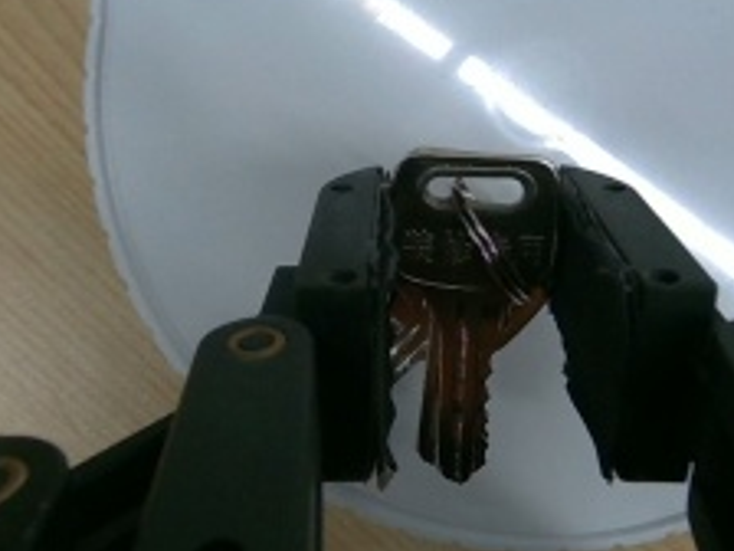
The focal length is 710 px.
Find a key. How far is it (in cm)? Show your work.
Position in the image: (473, 198)
Opposite edges: (468, 480), (476, 156)
Span in pixels = sqrt((476 - 468)^2 + (480 - 156)^2) = 324 px
Physical span ≈ 4.3 cm
Depth = focal length * physical span / span in pixels = 710 * 4.3 / 324 = 9.4 cm
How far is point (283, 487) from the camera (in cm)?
5.4
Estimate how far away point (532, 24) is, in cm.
13.2
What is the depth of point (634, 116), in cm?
13.3
